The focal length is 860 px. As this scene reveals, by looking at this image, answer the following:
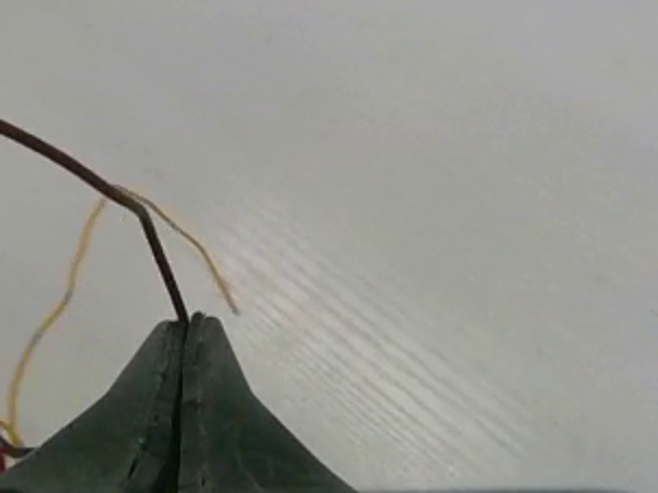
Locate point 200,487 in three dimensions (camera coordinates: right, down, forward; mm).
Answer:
(-11, 21, 76)

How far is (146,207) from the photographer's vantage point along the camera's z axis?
0.29 metres

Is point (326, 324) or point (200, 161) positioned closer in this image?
point (326, 324)

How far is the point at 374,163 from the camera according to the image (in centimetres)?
28.5

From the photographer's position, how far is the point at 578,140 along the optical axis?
0.904 feet

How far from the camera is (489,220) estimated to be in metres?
0.27

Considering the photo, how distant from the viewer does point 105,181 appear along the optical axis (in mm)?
301

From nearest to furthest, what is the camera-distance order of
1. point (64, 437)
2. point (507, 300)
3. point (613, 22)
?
point (64, 437)
point (507, 300)
point (613, 22)

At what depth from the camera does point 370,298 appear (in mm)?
268

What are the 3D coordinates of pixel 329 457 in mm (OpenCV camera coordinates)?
(-1, 61, 252)

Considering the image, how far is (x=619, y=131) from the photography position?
0.28m

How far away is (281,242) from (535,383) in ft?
0.29

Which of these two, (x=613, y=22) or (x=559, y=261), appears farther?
(x=613, y=22)

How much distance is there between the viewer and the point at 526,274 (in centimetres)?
26.3

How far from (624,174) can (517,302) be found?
5.1 centimetres

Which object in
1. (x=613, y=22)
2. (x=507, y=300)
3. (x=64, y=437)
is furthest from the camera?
(x=613, y=22)

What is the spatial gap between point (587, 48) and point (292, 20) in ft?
0.33

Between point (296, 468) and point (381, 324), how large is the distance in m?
0.18

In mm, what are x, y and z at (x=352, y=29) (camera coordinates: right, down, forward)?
(8, -77, 307)

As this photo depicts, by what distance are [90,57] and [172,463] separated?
269 mm

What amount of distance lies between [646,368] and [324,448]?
0.09 meters

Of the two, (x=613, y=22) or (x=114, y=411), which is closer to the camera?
(x=114, y=411)

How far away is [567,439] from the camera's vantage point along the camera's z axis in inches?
9.58
